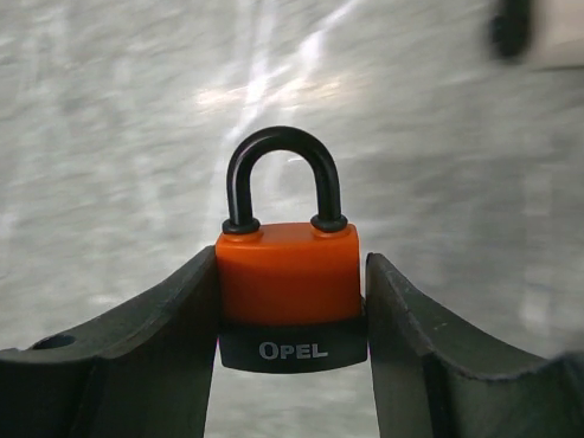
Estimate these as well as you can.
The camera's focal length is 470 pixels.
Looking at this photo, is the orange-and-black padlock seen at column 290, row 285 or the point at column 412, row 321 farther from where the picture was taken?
The orange-and-black padlock seen at column 290, row 285.
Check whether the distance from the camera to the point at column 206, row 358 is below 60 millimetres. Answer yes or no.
No.
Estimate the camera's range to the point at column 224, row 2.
About 249 millimetres.
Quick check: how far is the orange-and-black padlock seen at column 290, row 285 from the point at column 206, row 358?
About 30 millimetres.
